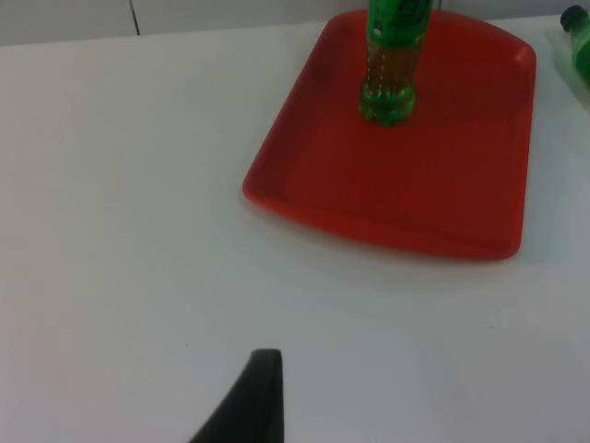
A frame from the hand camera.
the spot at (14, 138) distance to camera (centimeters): 59.6
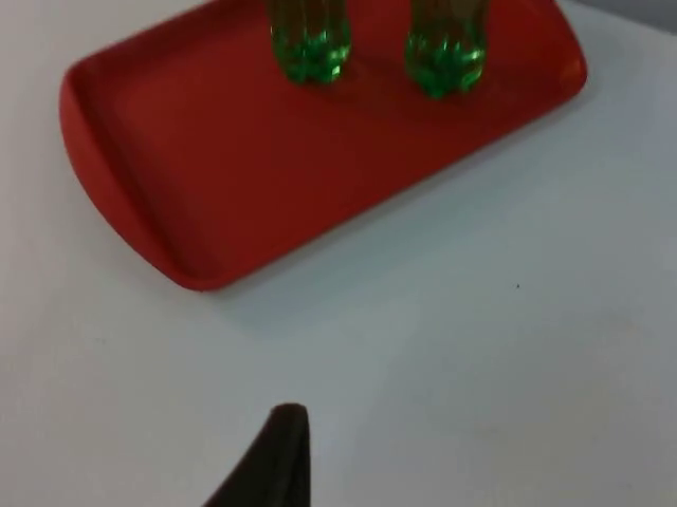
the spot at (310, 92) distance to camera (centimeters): 52.3
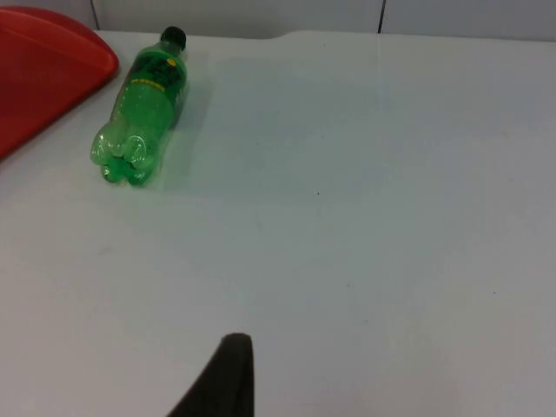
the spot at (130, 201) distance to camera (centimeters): 52.1
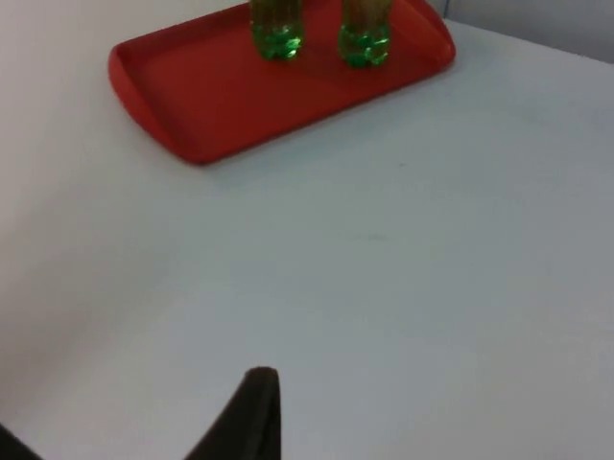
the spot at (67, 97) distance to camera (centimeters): 68.4
